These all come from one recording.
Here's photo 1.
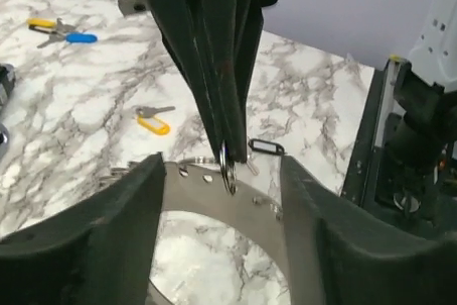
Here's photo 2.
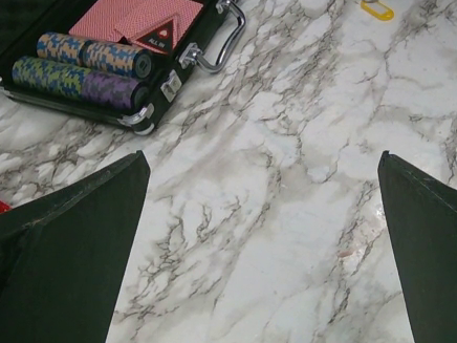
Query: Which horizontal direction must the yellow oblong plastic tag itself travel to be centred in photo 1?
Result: right
